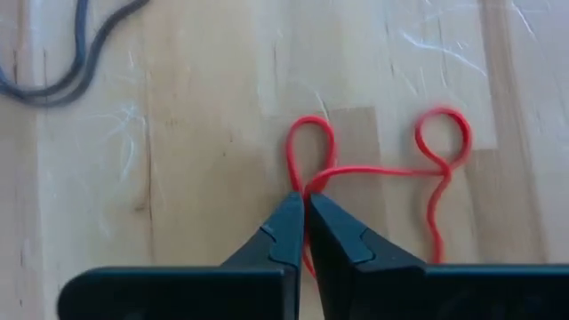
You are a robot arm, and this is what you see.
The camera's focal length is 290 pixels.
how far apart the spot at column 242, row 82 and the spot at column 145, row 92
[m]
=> 0.036 m
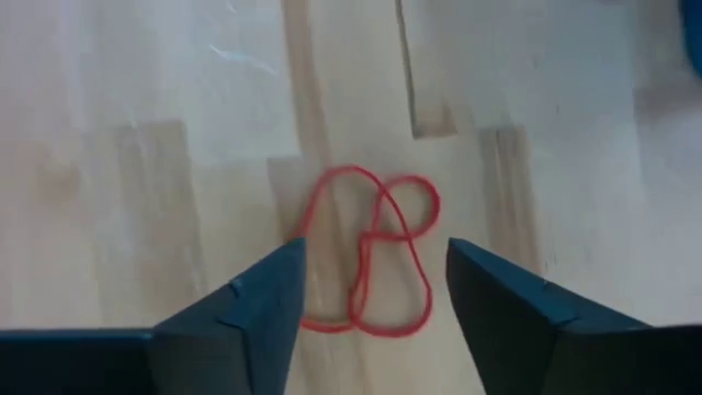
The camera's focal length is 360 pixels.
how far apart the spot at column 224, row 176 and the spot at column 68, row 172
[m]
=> 0.061 m
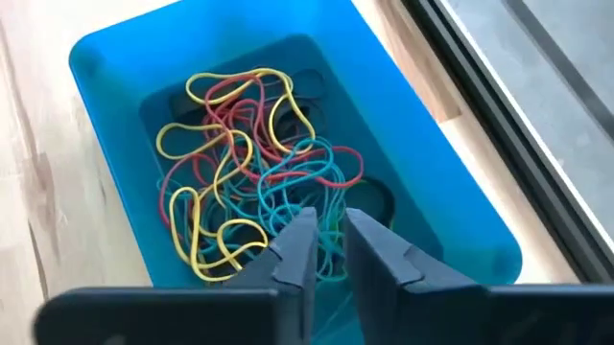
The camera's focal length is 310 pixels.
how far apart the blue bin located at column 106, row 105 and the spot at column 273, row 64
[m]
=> 0.135 m
